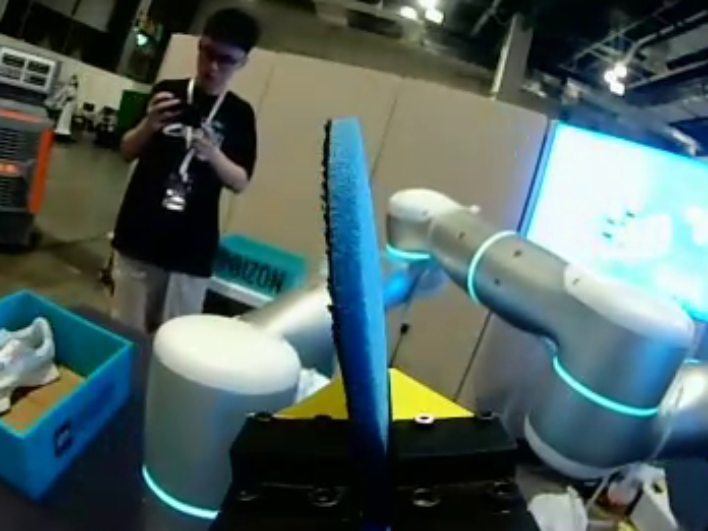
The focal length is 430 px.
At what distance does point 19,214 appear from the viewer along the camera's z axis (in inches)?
99.05

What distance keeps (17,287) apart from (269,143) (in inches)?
78.26

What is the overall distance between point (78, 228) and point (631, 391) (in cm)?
446.3

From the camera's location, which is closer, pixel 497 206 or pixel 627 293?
pixel 627 293

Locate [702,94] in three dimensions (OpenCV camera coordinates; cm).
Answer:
(485.7, -219.6, 415.4)

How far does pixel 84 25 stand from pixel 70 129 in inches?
64.23

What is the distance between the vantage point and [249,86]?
2380 millimetres

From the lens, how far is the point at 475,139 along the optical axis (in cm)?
206.0

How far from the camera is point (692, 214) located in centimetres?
138.4

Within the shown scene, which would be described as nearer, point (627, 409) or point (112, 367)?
point (627, 409)

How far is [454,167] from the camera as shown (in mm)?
2108

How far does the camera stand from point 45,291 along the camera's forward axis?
239.1cm

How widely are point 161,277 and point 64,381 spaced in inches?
29.86

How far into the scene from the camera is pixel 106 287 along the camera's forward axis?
287.4cm

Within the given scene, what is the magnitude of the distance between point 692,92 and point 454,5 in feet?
12.33

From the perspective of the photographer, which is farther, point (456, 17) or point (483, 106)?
point (456, 17)

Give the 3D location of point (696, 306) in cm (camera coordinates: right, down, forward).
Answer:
(143.4, 23.0, 139.3)

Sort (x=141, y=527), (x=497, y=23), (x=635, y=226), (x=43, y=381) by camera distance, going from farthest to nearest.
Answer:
(x=497, y=23) > (x=635, y=226) > (x=43, y=381) > (x=141, y=527)

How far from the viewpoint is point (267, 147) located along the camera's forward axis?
237.8cm

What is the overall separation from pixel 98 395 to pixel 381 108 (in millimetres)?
1967

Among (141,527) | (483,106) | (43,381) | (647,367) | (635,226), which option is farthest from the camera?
(483,106)

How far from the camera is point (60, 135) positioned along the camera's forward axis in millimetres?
5259

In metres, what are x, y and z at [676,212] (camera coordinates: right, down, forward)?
(1.356, -0.177, 1.435)
